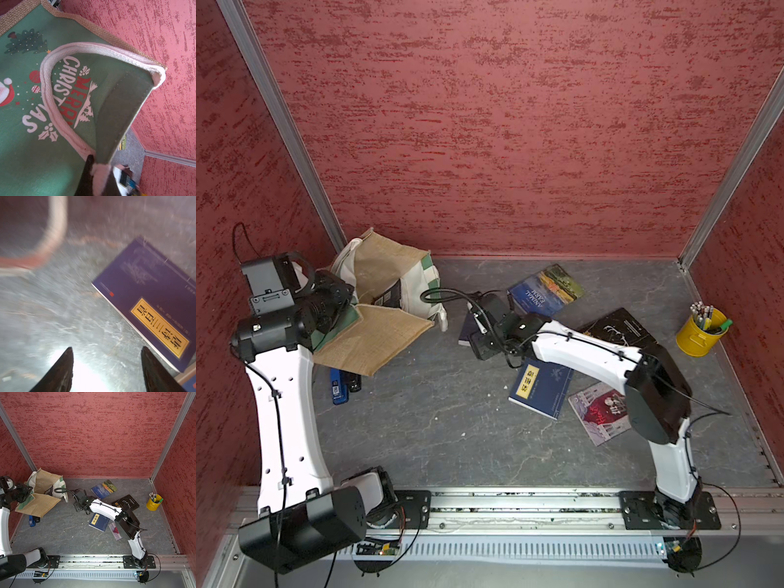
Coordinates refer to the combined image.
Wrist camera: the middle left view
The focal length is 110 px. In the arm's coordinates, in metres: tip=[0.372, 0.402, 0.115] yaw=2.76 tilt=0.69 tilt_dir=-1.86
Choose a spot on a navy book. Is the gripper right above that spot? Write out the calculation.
Navy book: pixel (154, 300)
Going straight down, the gripper lands at: (110, 336)
Offset right in the picture ≈ 0.076 m
Offset up in the picture ≈ 0.056 m
Picture right, in the arm's axes = (cos(yaw), sin(yaw)) = (cos(2.76), sin(2.76)) = (-0.928, 0.372)
Picture up, in the arm's axes = (-sin(yaw), cos(yaw)) = (-0.372, -0.928)
Move = offset right * picture right + offset up * picture up = 0.076 * (-0.928, 0.372) + 0.056 * (-0.372, -0.928) = (-0.091, -0.024) m
Goal = tip + move = (0.372, 0.402) + (-0.091, -0.024) = (0.281, 0.378) m
Length of the move = sqrt((-0.091)^2 + (-0.024)^2) = 0.094 m
Lined up (within 0.02 m)? 0.094 >= 0.02, so no
